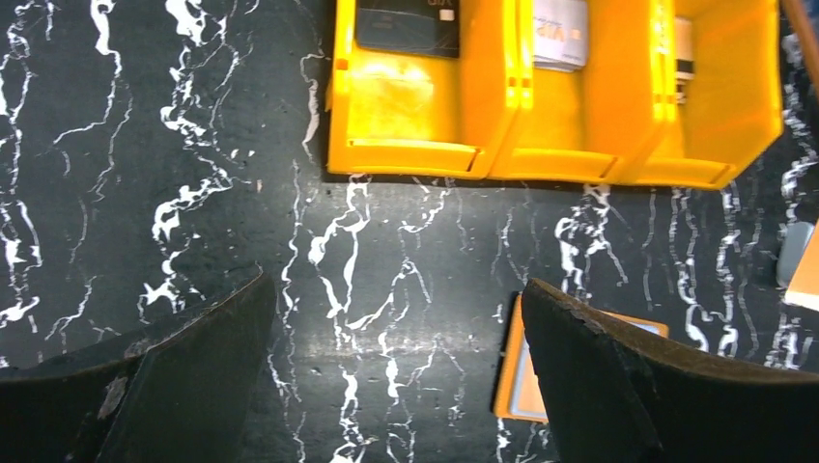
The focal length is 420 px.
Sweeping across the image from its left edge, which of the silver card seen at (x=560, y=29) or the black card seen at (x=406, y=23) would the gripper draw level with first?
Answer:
the black card
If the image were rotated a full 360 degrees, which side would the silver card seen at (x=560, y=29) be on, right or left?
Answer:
right
